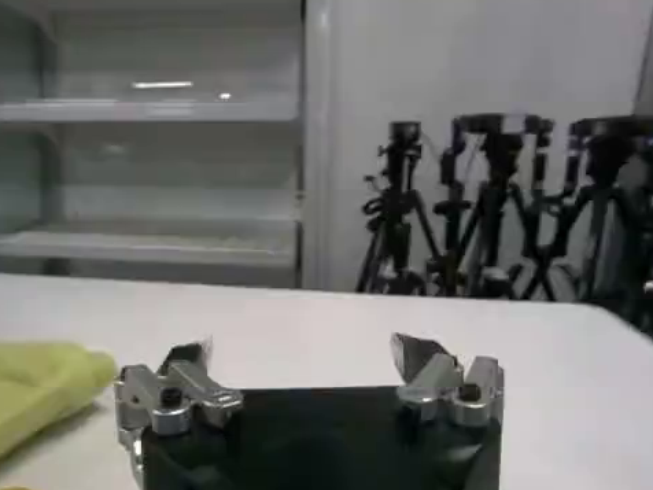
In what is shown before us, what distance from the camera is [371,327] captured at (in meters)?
0.56

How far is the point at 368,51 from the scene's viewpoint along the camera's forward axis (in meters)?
1.57

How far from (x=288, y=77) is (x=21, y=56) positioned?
83.8 cm

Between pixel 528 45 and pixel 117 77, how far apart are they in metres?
1.37

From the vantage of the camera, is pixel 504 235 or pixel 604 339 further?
pixel 504 235

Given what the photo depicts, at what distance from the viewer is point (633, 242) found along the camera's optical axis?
3.787 feet

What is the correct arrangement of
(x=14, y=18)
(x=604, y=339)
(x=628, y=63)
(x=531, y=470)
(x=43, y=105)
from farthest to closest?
1. (x=628, y=63)
2. (x=14, y=18)
3. (x=43, y=105)
4. (x=604, y=339)
5. (x=531, y=470)

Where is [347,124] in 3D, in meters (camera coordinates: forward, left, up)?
(1.601, -0.070, 0.419)

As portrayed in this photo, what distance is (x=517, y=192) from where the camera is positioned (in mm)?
1251

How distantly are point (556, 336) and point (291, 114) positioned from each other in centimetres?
79.5

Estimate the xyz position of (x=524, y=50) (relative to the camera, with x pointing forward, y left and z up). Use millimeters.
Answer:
(1556, -653, 644)

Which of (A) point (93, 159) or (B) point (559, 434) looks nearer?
(B) point (559, 434)

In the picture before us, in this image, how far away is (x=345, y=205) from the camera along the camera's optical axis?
5.376ft

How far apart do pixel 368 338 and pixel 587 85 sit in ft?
4.82

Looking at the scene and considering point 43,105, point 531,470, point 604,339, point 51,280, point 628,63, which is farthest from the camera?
point 628,63

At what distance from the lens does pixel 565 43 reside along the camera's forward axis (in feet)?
5.07

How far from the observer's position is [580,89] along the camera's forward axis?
5.161 feet

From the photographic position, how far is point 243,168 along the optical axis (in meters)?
1.48

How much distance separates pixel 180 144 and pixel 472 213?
93.7cm

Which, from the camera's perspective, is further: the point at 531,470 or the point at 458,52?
the point at 458,52

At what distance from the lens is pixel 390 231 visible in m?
1.14

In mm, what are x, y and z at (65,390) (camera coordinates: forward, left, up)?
(307, 186, -103)

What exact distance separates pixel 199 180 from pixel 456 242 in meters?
0.84
